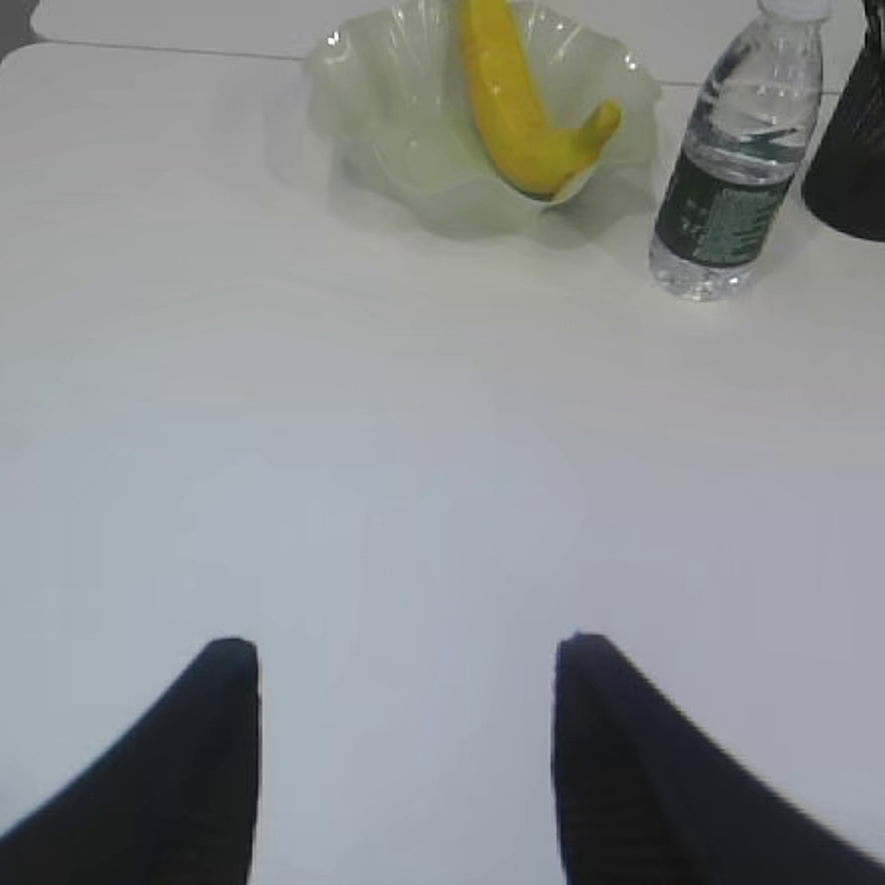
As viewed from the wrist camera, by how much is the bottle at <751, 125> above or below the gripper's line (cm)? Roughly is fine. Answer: up by 5 centimeters
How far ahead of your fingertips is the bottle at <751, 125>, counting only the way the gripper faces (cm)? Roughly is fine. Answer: 41 centimeters
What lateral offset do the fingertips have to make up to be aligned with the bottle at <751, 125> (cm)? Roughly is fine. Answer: right by 17 centimeters
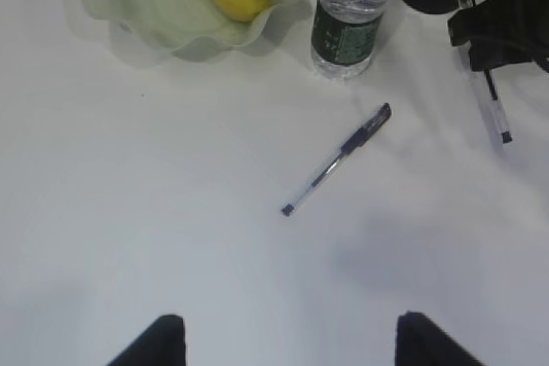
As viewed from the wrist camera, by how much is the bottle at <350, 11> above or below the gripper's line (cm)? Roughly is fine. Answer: up by 8 centimeters
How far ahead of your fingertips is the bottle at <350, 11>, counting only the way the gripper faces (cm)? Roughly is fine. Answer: 35 centimeters
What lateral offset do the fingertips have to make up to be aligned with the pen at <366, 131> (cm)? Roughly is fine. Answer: right by 8 centimeters
